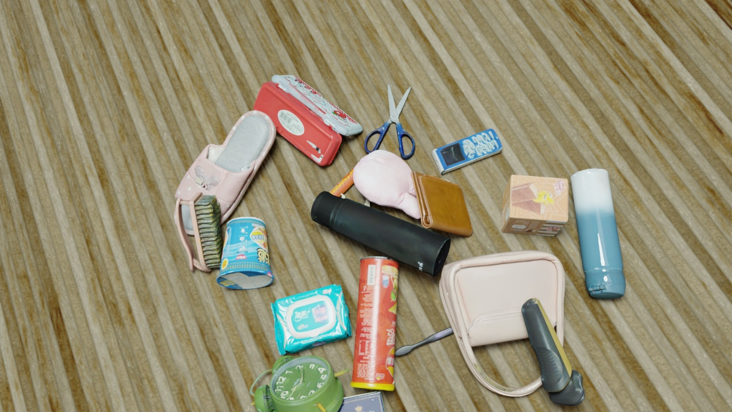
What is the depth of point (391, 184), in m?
0.930
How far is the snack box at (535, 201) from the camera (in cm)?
90.9
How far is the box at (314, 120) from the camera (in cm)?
103.7
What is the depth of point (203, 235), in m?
0.915
